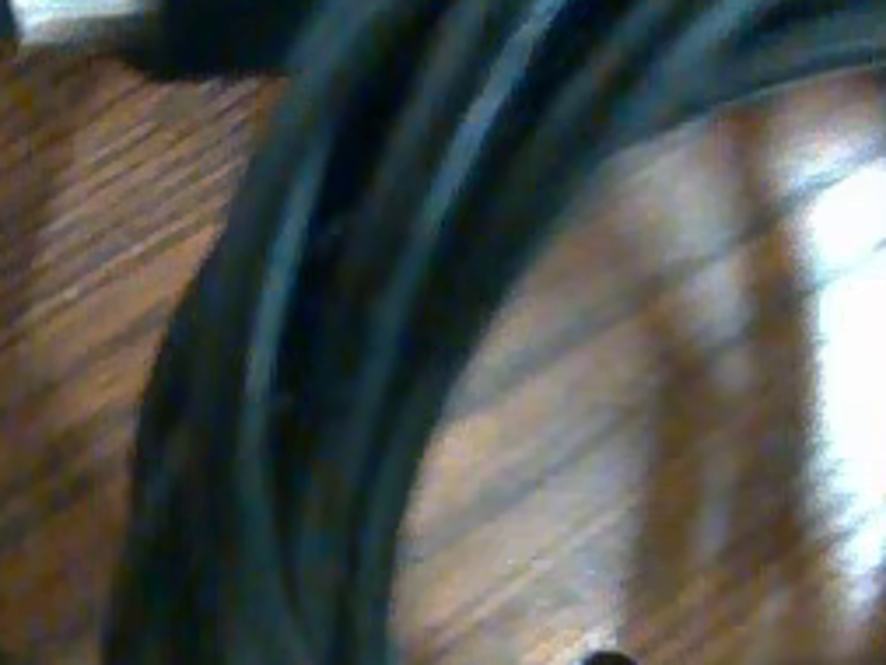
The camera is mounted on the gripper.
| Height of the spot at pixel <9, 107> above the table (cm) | 0 |
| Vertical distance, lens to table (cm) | 11 |
